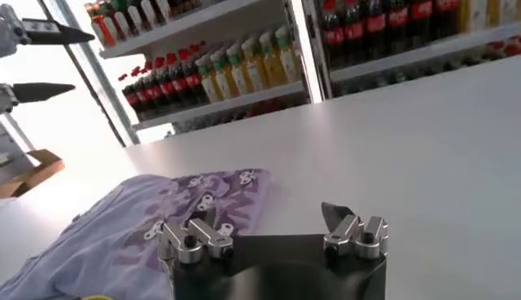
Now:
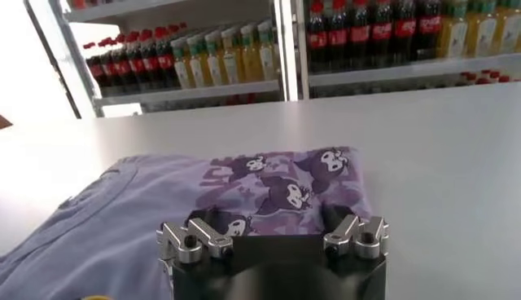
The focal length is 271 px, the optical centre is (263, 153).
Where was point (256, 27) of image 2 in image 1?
[273, 34]
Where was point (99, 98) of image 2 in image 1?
[136, 123]
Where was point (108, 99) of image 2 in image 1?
[143, 124]
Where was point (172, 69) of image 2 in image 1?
[200, 86]
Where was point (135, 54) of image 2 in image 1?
[164, 77]
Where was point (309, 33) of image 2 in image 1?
[326, 31]
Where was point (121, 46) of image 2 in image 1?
[150, 72]
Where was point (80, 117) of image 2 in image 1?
[123, 144]
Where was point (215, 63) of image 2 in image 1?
[239, 74]
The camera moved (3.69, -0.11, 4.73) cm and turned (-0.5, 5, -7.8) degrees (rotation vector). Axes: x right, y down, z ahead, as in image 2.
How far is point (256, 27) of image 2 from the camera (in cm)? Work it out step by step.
Same point in image 1: (273, 34)
Lens distortion: small
With the camera's turn undone = (273, 34) rotated by (0.5, -5, 7.8) degrees = (266, 32)
Parallax in x = 266 − 256 = 10 px
Pixels from centre = 266 − 263 = 3 px
Depth = (focal length × move right − pixels from centre × move ahead) ÷ parallax = (271 × 3.69 − 3 × 4.73) ÷ 10 = (999.99 − 14.19) ÷ 10 = 985.8 ÷ 10 = 98.6 cm
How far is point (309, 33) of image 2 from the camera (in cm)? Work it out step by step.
Same point in image 1: (326, 31)
Lens distortion: small
With the camera's turn undone = (326, 31) rotated by (0.5, -5, 7.8) degrees = (318, 38)
Parallax in x = 318 − 309 = 9 px, too small to triangulate
Estimated depth ≈ 93.5 cm
